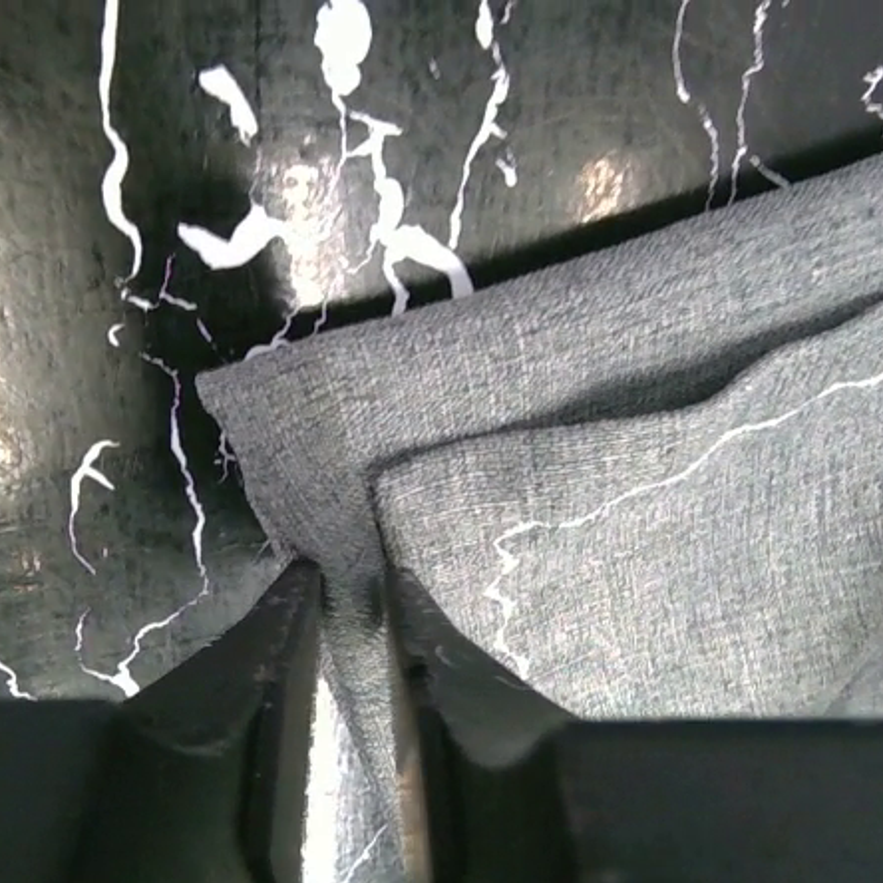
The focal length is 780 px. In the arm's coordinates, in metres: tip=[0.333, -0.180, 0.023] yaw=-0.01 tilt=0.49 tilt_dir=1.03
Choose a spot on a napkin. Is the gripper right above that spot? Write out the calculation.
Napkin: at (665, 458)
Spot straight below the gripper: (352, 576)
Error right in the picture ≈ 0.063 m
Error up in the picture ≈ 0.022 m
Picture right, in the arm's axes = (cos(yaw), sin(yaw)) = (cos(-0.01), sin(-0.01)) = (1.000, -0.010)
Picture up, in the arm's axes = (-sin(yaw), cos(yaw)) = (0.010, 1.000)
Move = error right × picture right + error up × picture up = 0.063 × (1.000, -0.010) + 0.022 × (0.010, 1.000) = (0.063, 0.021) m
Goal = tip + move = (0.333, -0.180) + (0.063, 0.021) = (0.396, -0.159) m
Distance to move = √(0.063² + 0.021²) = 0.066 m
Lined up (within 0.02 m)? 0.066 ≥ 0.02, so no
